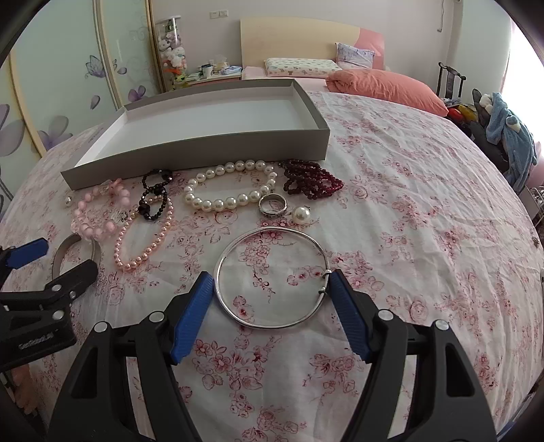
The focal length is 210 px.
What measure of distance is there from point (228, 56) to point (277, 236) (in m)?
2.25

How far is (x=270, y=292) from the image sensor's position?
121mm

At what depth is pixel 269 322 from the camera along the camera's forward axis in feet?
0.36

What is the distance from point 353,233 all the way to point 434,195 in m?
0.12

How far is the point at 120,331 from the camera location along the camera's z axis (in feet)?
0.20

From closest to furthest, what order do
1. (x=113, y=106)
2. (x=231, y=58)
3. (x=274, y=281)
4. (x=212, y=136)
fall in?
1. (x=274, y=281)
2. (x=212, y=136)
3. (x=113, y=106)
4. (x=231, y=58)

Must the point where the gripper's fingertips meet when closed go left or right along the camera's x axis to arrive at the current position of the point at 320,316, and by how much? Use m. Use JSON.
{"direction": "right", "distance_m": 0.027}

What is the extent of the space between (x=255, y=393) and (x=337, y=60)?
232.9 cm

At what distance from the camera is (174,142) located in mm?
165

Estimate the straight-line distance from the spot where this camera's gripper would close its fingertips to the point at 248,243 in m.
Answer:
0.03

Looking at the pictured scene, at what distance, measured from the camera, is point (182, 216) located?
15.8 centimetres

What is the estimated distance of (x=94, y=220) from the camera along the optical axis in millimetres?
157

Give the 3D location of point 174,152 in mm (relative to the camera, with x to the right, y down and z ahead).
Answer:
(-90, -64, 173)

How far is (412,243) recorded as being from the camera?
0.454ft

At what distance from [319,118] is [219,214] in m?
0.14

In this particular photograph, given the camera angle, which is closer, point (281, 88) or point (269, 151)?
point (269, 151)

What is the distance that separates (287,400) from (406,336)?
71 millimetres

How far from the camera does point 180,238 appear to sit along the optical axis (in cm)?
14.5

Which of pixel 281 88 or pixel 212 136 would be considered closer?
pixel 212 136

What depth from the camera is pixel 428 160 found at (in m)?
0.21

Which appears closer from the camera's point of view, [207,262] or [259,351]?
[259,351]

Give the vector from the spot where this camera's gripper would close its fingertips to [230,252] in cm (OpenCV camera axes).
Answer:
(-2.9, -1.5, 0.9)

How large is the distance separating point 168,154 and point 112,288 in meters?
0.13

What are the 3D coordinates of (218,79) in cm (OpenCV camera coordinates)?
(-47.5, -125.8, 152.4)

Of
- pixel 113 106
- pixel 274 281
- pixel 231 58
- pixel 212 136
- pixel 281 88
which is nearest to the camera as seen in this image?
pixel 274 281

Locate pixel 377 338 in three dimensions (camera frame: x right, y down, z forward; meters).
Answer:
(0.039, 0.043, 0.061)

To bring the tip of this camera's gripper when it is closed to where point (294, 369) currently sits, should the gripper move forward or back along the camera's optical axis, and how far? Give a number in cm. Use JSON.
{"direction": "back", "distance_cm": 3.8}
